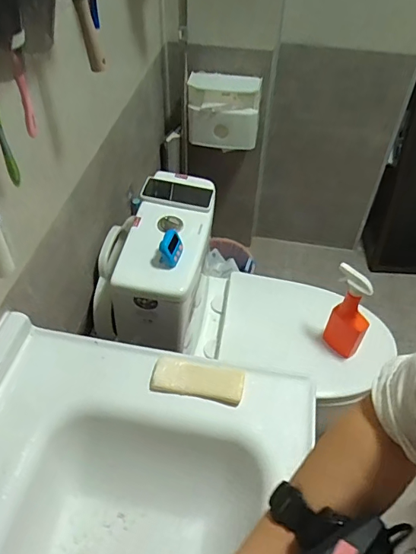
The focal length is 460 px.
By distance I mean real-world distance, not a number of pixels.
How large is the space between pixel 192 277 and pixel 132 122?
50.7 centimetres

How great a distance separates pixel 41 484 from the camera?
683mm

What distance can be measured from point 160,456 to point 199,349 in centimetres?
52.8

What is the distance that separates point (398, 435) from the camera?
0.353 m

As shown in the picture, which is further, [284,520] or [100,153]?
[100,153]

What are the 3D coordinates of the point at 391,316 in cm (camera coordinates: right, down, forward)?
(73.9, 15.9, 185.2)

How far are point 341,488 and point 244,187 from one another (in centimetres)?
158.8

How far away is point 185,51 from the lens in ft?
4.232

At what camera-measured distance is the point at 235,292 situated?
1.287 meters

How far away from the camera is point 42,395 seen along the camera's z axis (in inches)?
27.08

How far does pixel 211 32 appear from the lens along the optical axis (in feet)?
3.869

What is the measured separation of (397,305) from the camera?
1880 millimetres

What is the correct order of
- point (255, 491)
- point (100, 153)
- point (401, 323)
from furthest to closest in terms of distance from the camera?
1. point (401, 323)
2. point (100, 153)
3. point (255, 491)

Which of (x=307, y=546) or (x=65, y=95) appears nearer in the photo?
(x=307, y=546)

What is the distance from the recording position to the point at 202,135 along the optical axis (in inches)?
56.66

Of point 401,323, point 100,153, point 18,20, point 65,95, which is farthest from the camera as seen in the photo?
point 401,323

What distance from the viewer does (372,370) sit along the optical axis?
3.728ft

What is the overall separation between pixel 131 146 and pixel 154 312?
509 millimetres

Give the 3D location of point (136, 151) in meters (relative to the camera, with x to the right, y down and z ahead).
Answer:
(-0.198, -0.347, 1.242)

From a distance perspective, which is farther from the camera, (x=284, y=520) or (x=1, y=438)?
(x=1, y=438)

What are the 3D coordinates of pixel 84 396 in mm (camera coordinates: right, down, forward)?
(-186, 179, 693)

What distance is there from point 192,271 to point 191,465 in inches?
14.83

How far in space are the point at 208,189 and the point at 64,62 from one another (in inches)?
16.61
